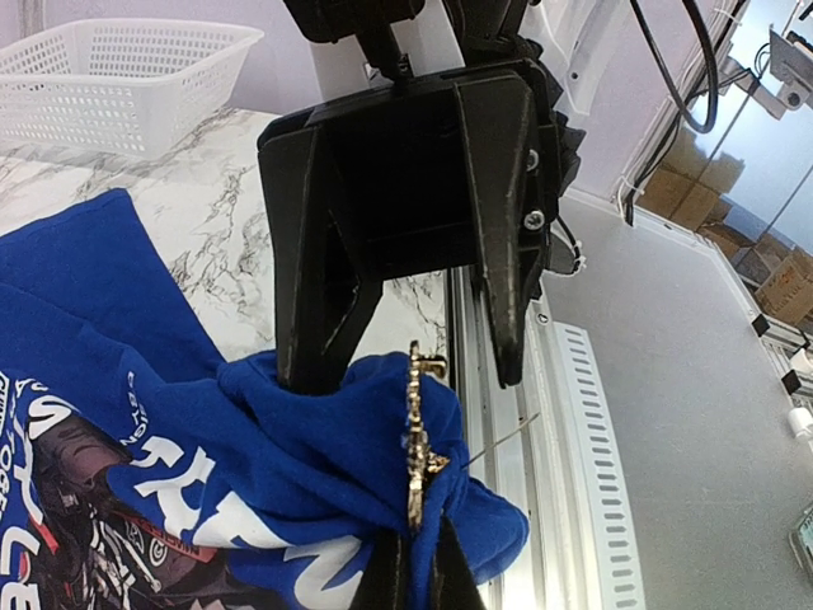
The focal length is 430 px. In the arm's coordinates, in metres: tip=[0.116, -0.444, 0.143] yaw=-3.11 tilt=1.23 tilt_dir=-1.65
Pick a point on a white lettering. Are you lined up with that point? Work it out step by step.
White lettering: pixel (212, 530)
Going straight down, the gripper lands at: (418, 536)
Gap right in the image ≈ -0.060 m
Gap up in the image ≈ 0.010 m
Image right, in the arm's axes = (cos(yaw), sin(yaw)) = (cos(-3.11), sin(-3.11)) = (-1.000, -0.032)
Image up, in the arm's axes = (-sin(yaw), cos(yaw)) = (0.032, -1.000)
Move = gap right · image right + gap up · image up = -0.060 · (-1.000, -0.032) + 0.010 · (0.032, -1.000) = (0.060, -0.008) m
Goal = tip + move = (0.116, -0.444) + (0.060, -0.008) = (0.176, -0.452) m
Length of the move = √(0.060² + (-0.008)²) = 0.061 m
Lined up (within 0.02 m)? 0.061 ≥ 0.02, so no
